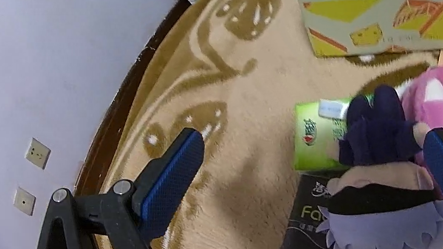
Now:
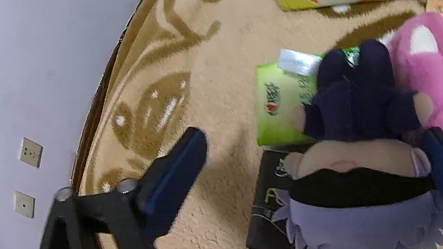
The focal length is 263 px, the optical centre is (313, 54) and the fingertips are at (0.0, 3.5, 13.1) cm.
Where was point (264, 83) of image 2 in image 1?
[303, 119]
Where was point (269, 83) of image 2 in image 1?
[307, 119]
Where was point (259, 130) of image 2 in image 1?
[297, 157]
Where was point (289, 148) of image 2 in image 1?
[325, 173]
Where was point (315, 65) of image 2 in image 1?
[346, 109]
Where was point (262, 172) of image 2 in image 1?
[300, 192]
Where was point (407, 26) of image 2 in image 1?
[423, 78]
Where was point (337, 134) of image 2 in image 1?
[361, 161]
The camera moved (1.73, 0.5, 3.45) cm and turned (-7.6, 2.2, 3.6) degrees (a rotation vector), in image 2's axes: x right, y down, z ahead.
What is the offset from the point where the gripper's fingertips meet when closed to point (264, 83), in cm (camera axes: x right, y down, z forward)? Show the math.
Same point in image 1: (303, 119)
Lens distortion: small
With the camera's turn undone = (303, 119) rotated by (7.6, -2.2, -3.6) degrees = (296, 84)
Shift in x = 296 − 264 = 32 px
Pixels from centre = 296 − 313 = -17 px
Depth = (focal length × move right − pixels from centre × move ahead) ÷ shift = (263 × 1.73 − (-17) × 3.45) ÷ 32 = (454.99 − (-58.65)) ÷ 32 = 513.64 ÷ 32 = 16.1 cm
Right of the camera = (x − centre x) × depth ÷ focal length = (264 − 313) × 16.1 ÷ 263 = -3.0 cm
Down from the camera = (y − centre y) × depth ÷ focal length = (83 − 54) × 16.1 ÷ 263 = 1.8 cm
Offset = (right, down, depth) − fingertips = (-3.0, 1.8, 16.1) − (0.0, 3.5, 13.1) = (-3.0, -1.7, 3.0) cm
Would the fingertips close on that exact spot? no
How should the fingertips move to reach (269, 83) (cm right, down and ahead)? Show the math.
Same point in image 1: (307, 119)
Lens distortion: small
With the camera's turn undone = (307, 119) rotated by (7.6, -2.2, -3.6) degrees = (300, 84)
Shift in x = 300 − 269 = 31 px
Pixels from centre = 300 − 313 = -13 px
Depth = (focal length × move right − pixels from centre × move ahead) ÷ shift = (263 × 1.73 − (-13) × 3.45) ÷ 31 = (454.99 − (-44.85)) ÷ 31 = 499.84 ÷ 31 = 16.1 cm
Right of the camera = (x − centre x) × depth ÷ focal length = (269 − 313) × 16.1 ÷ 263 = -2.7 cm
Down from the camera = (y − centre y) × depth ÷ focal length = (83 − 54) × 16.1 ÷ 263 = 1.8 cm
Offset = (right, down, depth) − fingertips = (-2.7, 1.8, 16.1) − (0.0, 3.5, 13.1) = (-2.7, -1.7, 3.0) cm
Would the fingertips close on that exact spot? no
